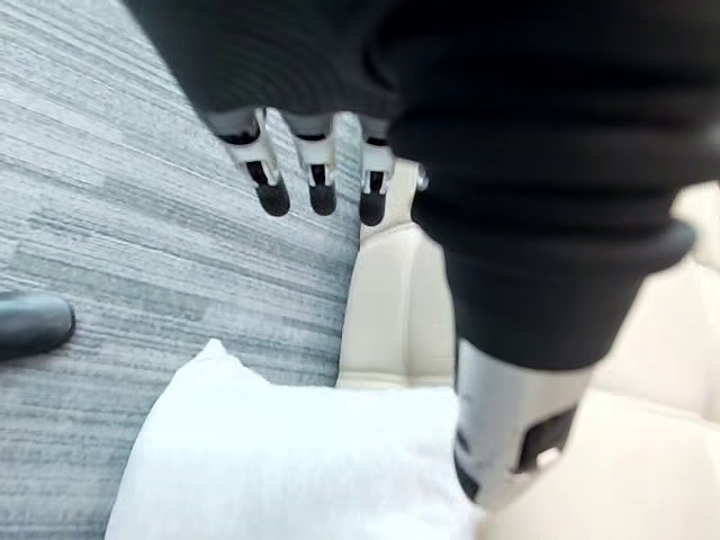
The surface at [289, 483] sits 216 mm from the camera.
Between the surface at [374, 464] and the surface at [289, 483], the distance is 60 mm.
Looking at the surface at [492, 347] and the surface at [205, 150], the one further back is the surface at [205, 150].
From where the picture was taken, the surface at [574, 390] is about 61 mm away.
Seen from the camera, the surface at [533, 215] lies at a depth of 47 mm.
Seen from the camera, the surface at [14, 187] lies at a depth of 401 mm.
